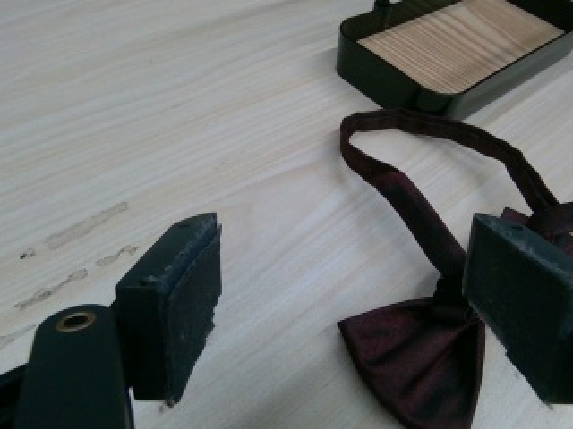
Question: Give a pixel on the tray, and its distance along the optical axis in inches.
Answer: x=457, y=49, 11.2 inches

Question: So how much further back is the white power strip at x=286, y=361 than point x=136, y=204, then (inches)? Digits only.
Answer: no white power strip in this image

Question: maroon bow visible? (yes/no)
Answer: yes

